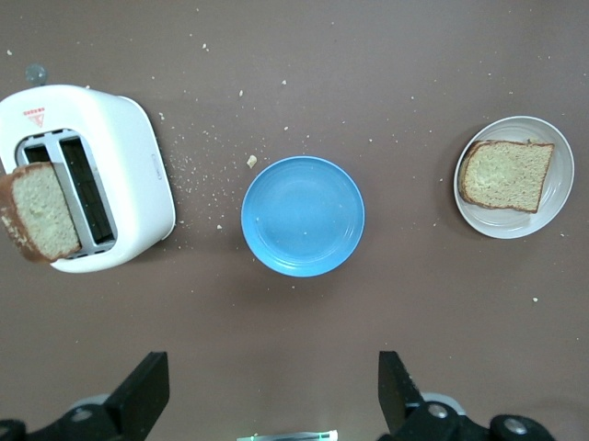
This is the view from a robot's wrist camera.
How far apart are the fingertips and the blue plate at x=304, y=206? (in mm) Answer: approx. 431 millimetres
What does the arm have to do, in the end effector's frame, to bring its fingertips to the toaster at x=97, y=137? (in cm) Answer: left by 21.8 centimetres, then up by 14.0 centimetres, then forward by 25.0 centimetres
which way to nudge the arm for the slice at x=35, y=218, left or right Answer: left
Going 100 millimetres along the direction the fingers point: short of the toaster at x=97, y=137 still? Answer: yes
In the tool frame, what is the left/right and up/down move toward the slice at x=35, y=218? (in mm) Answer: left by 263 millimetres, then up by 51 millimetres
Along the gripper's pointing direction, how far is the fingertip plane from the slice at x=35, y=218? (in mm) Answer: approx. 207 millimetres
